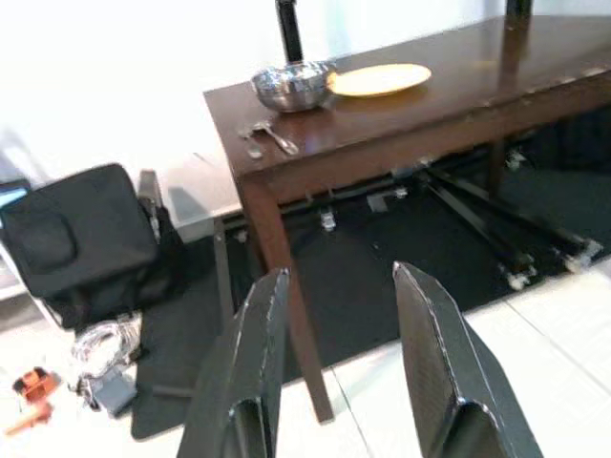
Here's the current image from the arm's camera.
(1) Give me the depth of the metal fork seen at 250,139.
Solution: Roughly 640 mm.
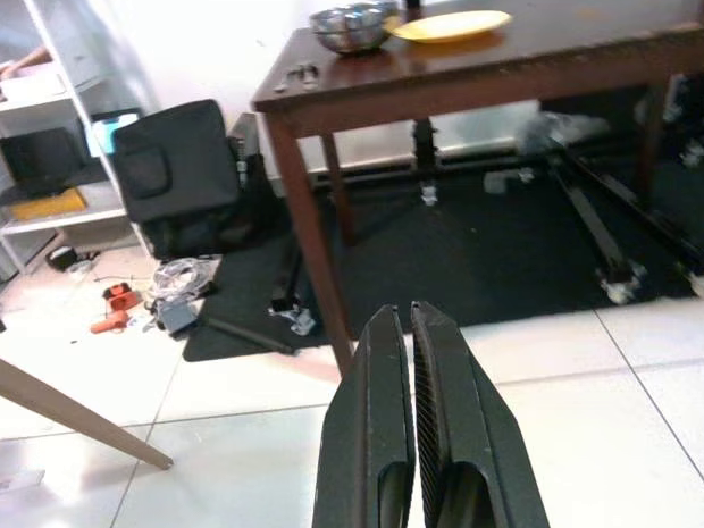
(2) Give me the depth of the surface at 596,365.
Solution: Roughly 970 mm.
